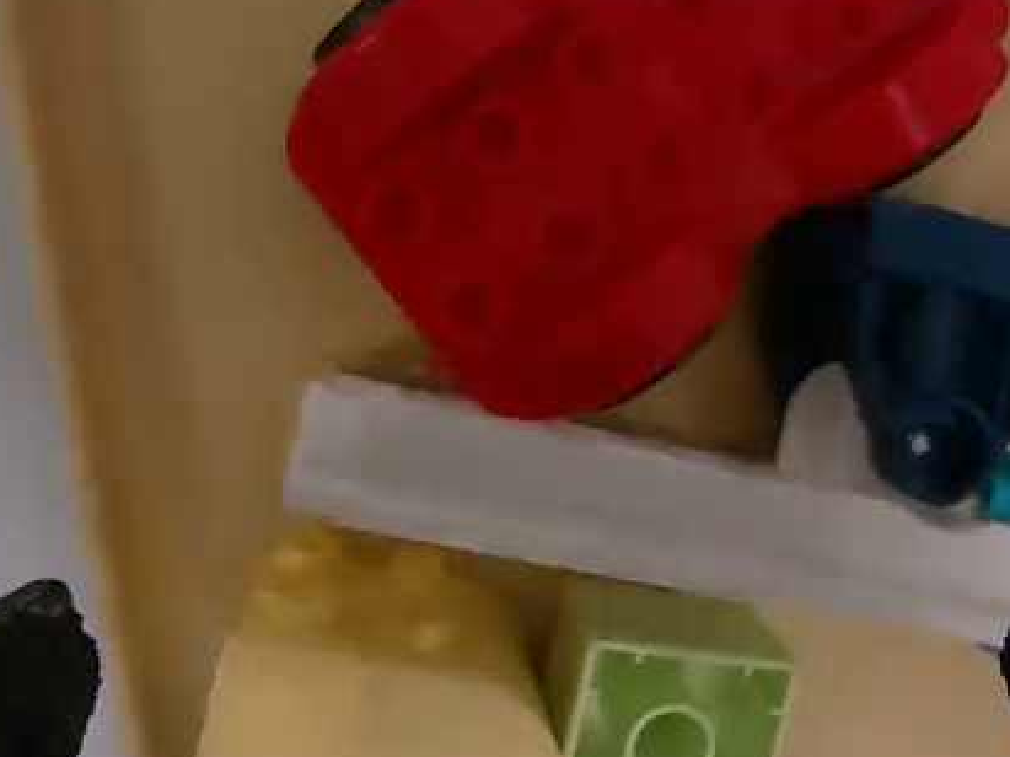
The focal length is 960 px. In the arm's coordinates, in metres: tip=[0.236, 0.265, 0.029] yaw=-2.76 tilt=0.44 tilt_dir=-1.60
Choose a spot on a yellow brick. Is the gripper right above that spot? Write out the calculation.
Yellow brick: at (384, 689)
Going straight down, the gripper lands at: (494, 533)
Offset right in the image ≈ -0.015 m
Offset up in the image ≈ -0.017 m
Image right, in the arm's axes = (cos(yaw), sin(yaw)) = (cos(-2.76), sin(-2.76)) = (-0.928, -0.372)
Image up, in the arm's axes = (-sin(yaw), cos(yaw)) = (0.372, -0.928)
Move = offset right * image right + offset up * image up = -0.015 * (-0.928, -0.372) + (-0.017) * (0.372, -0.928) = (0.008, 0.021) m
Goal = tip + move = (0.236, 0.265) + (0.008, 0.021) = (0.244, 0.286) m
Distance to move = sqrt(0.008^2 + 0.021^2) = 0.022 m
Lined up (within 0.02 m)? 0.022 >= 0.02, so no
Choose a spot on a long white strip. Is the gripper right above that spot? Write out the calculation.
Long white strip: at (652, 514)
Going straight down, the gripper lands at: (494, 533)
Offset right in the image ≈ 0.020 m
Offset up in the image ≈ 0.003 m
Image right, in the arm's axes = (cos(yaw), sin(yaw)) = (cos(-2.76), sin(-2.76)) = (-0.928, -0.372)
Image up, in the arm's axes = (-sin(yaw), cos(yaw)) = (0.372, -0.928)
Move = offset right * image right + offset up * image up = 0.020 * (-0.928, -0.372) + 0.003 * (0.372, -0.928) = (-0.017, -0.010) m
Goal = tip + move = (0.236, 0.265) + (-0.017, -0.010) = (0.219, 0.255) m
Distance to move = sqrt((-0.017)^2 + (-0.010)^2) = 0.01972 m
Lined up (within 0.02 m)? 0.01972 < 0.02, so yes
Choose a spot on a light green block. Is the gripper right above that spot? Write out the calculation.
Light green block: at (672, 721)
Going straight down, the gripper lands at: (494, 533)
Offset right in the image ≈ 0.025 m
Offset up in the image ≈ -0.029 m
Image right, in the arm's axes = (cos(yaw), sin(yaw)) = (cos(-2.76), sin(-2.76)) = (-0.928, -0.372)
Image up, in the arm's axes = (-sin(yaw), cos(yaw)) = (0.372, -0.928)
Move = offset right * image right + offset up * image up = 0.025 * (-0.928, -0.372) + (-0.029) * (0.372, -0.928) = (-0.034, 0.018) m
Goal = tip + move = (0.236, 0.265) + (-0.034, 0.018) = (0.202, 0.283) m
Distance to move = sqrt((-0.034)^2 + 0.018^2) = 0.038 m
Lined up (within 0.02 m)? 0.038 >= 0.02, so no
